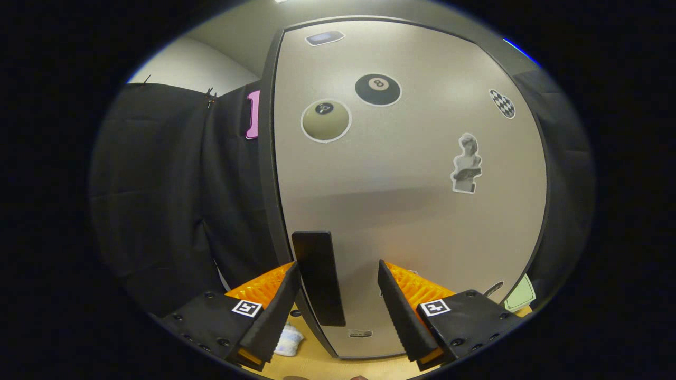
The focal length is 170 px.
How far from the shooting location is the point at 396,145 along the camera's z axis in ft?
0.446

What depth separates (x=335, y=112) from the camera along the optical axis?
5.45 inches

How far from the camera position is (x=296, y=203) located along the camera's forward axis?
0.150 meters

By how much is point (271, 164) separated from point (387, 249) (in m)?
0.142

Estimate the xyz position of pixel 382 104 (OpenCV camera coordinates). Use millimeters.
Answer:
(41, -94, 133)

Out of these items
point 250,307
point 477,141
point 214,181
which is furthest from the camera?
point 214,181

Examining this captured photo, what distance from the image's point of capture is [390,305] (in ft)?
0.308

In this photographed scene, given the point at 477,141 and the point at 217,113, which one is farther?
the point at 217,113

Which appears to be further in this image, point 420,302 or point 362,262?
point 362,262

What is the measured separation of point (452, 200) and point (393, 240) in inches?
2.84

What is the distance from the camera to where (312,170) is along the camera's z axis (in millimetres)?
146

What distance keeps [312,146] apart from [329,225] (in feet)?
0.269

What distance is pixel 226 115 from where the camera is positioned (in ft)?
2.310

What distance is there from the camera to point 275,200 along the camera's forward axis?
15.1 centimetres

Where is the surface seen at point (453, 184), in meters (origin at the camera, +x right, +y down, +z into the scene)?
(0.108, -0.010, 0.133)

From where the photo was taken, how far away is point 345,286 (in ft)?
0.510

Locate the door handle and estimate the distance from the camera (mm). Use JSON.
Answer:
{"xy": [318, 277], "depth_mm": 153}

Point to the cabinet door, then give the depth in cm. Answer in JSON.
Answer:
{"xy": [412, 211], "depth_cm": 14.0}

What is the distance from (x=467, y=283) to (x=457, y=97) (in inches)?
10.08
